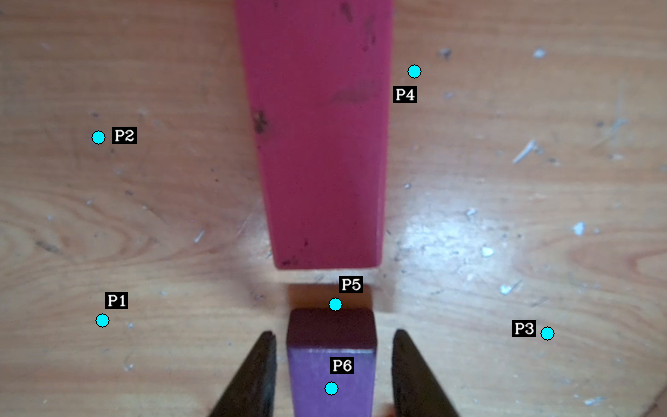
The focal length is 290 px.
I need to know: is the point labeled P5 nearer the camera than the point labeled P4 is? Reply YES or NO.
NO.
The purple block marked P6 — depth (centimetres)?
9.9
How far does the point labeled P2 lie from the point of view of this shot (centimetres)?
7.6
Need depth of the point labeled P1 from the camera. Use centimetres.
11.1
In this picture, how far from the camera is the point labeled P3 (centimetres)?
11.2
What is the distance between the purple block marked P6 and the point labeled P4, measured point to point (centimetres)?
9.4
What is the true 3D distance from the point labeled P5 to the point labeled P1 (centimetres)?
8.7
